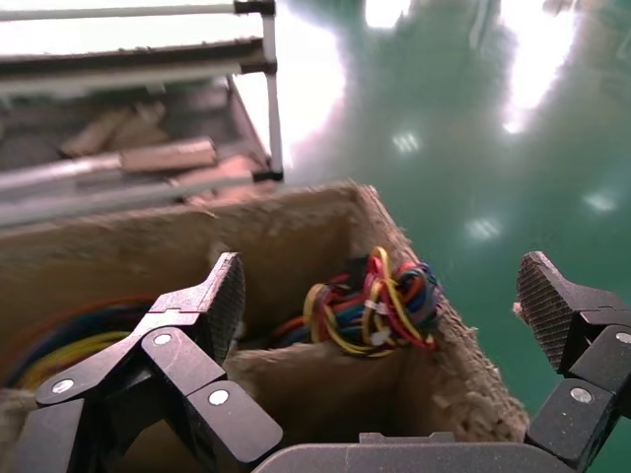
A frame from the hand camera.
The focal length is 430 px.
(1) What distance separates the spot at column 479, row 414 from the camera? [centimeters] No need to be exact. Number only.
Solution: 17
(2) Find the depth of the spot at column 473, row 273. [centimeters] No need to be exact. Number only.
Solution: 156
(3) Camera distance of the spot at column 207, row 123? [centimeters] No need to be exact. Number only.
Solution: 137
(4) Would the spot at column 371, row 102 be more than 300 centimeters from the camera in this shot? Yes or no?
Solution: No
